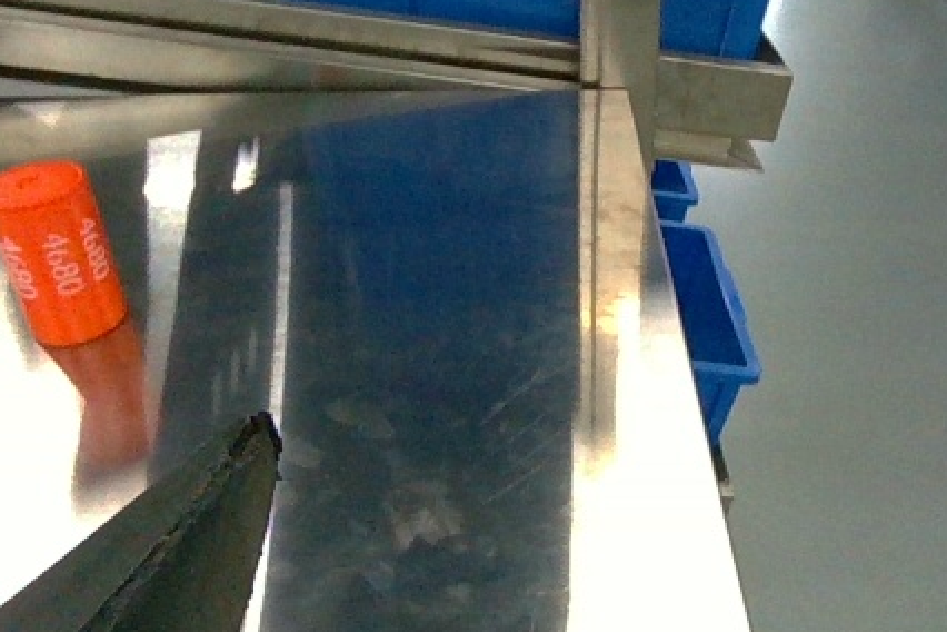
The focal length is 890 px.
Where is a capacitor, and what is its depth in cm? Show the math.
Location: (52, 252)
Endpoints: (24, 164), (92, 341)
Size in pixels = √((92 − 24)² + (341 − 164)²) = 190 px
True size ≈ 9.4 cm
Depth = focal length × true size / size in pixels = 890 × 9.4 / 190 = 44.0 cm
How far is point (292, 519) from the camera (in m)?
0.357
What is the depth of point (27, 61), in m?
0.755
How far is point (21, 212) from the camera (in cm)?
41.1
